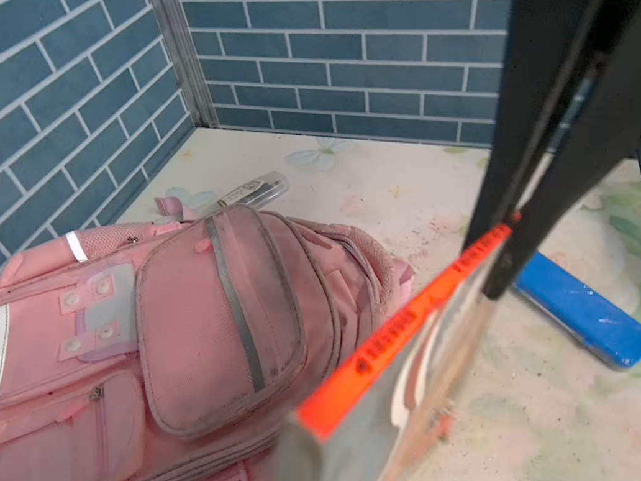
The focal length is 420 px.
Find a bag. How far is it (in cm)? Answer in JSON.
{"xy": [146, 346], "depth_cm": 38.6}
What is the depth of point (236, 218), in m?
0.435
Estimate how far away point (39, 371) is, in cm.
40.6
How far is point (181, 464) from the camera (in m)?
0.322
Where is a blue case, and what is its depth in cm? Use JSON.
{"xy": [613, 335], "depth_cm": 40.0}
